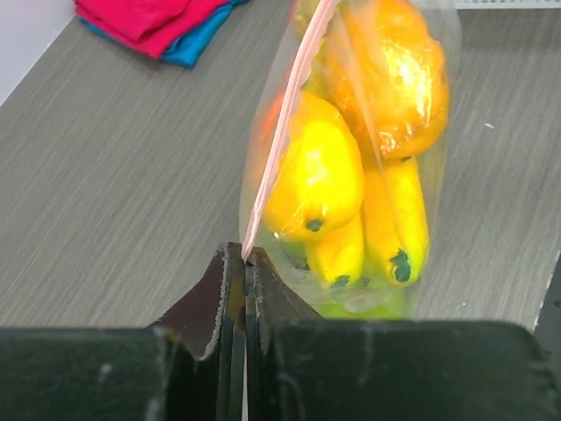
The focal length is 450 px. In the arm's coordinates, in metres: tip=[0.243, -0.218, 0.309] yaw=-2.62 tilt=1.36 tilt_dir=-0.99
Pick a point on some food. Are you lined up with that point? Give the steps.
Food: at (316, 195)
Where the gripper would land, going straight down: (322, 364)
Gap right in the picture ~ 0.023 m
Gap up in the picture ~ 0.041 m
Picture right, in the arm's axes = (cos(yaw), sin(yaw)) = (cos(-2.62), sin(-2.62)) = (-0.867, -0.498)
Picture up, in the arm's axes = (-sin(yaw), cos(yaw)) = (0.498, -0.867)
Move = gap right * picture right + gap up * picture up = 0.023 * (-0.867, -0.498) + 0.041 * (0.498, -0.867) = (0.000, -0.047) m
Goal = tip + move = (0.243, -0.218) + (0.000, -0.047) = (0.243, -0.265) m
Distance to move = sqrt(0.000**2 + (-0.047)**2) = 0.047 m
Lined up (within 0.02 m)? 0.047 >= 0.02, so no
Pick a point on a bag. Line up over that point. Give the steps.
Bag: at (347, 147)
Where the gripper would land, going straight down: (322, 364)
Gap right in the picture ~ 0.039 m
Gap up in the picture ~ 0.070 m
Picture right, in the arm's axes = (cos(yaw), sin(yaw)) = (cos(-2.62), sin(-2.62)) = (-0.867, -0.498)
Picture up, in the arm's axes = (-sin(yaw), cos(yaw)) = (0.498, -0.867)
Move = gap right * picture right + gap up * picture up = 0.039 * (-0.867, -0.498) + 0.070 * (0.498, -0.867) = (0.001, -0.080) m
Goal = tip + move = (0.243, -0.218) + (0.001, -0.080) = (0.244, -0.298) m
Distance to move = sqrt(0.001**2 + (-0.080)**2) = 0.080 m
Already lined up (within 0.02 m)? 0.080 >= 0.02, so no
